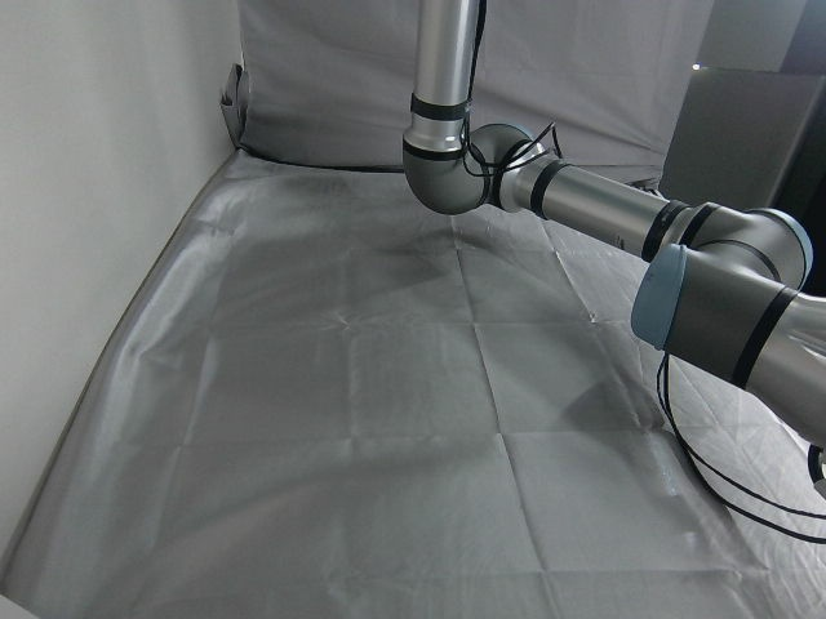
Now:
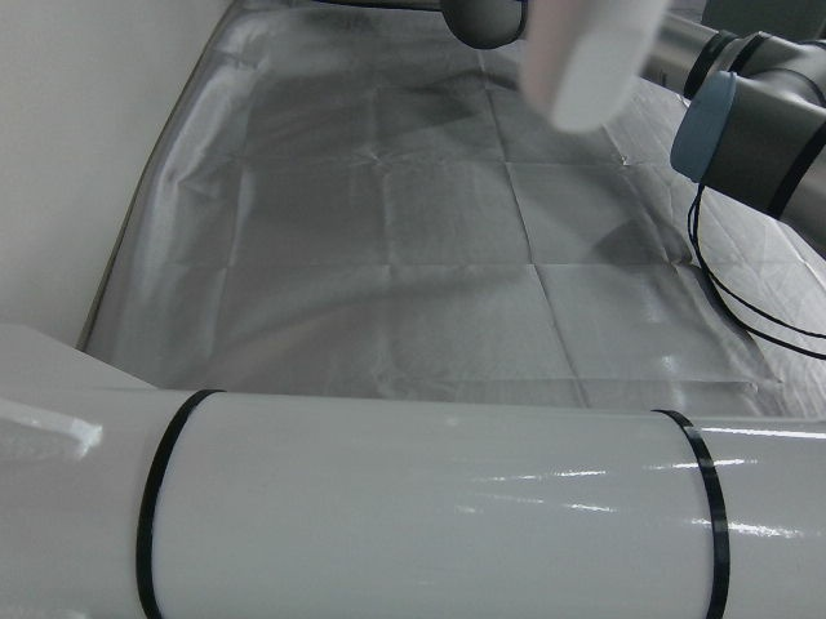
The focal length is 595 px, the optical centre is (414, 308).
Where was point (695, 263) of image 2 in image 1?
[667, 429]
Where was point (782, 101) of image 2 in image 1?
[732, 274]
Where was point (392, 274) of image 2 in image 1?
[354, 448]
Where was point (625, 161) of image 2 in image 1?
[593, 319]
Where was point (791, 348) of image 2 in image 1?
[774, 528]
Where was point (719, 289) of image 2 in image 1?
[693, 458]
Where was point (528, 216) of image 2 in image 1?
[495, 380]
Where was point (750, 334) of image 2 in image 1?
[729, 511]
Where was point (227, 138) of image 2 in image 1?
[197, 306]
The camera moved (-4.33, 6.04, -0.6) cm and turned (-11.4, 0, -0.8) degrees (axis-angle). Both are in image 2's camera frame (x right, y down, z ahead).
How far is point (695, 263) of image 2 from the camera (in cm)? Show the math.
Same point in image 1: (667, 429)
Lens distortion: small
Without the rotation = (667, 429) rotated by (11.4, 0, 0.8) degrees = (661, 312)
Disparity in y = 312 - 263 = 49 px
Pixels from centre = 312 - 308 = 4 px
Depth = (focal length * move down - pixels from centre * move ahead) / disparity = (595 * 6.04 - 4 * (-0.6)) / 49 = (3593.8 - (-2.4)) / 49 = 3596.2 / 49 = 73.4 cm
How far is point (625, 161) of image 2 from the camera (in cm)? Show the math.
Same point in image 1: (593, 319)
Lens distortion: small
Without the rotation = (593, 319) rotated by (11.4, 0, 0.8) degrees = (597, 202)
Disparity in y = 202 - 161 = 41 px
Pixels from centre = 202 - 308 = -106 px
Depth = (focal length * move down - pixels from centre * move ahead) / disparity = (595 * 6.04 - (-106) * (-0.6)) / 41 = (3593.8 - 63.6) / 41 = 3530.2 / 41 = 86.1 cm
